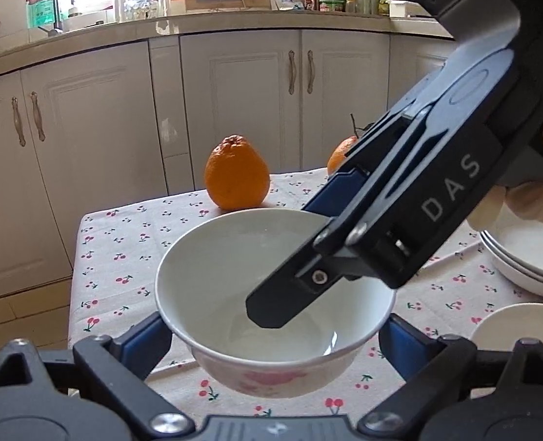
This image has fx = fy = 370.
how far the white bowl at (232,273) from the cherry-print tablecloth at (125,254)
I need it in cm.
Approx. 24.9 cm
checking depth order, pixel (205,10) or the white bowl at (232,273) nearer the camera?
The white bowl at (232,273)
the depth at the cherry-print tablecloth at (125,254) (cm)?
Approx. 38.6 cm
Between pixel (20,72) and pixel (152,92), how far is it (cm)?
Approx. 40.2 cm
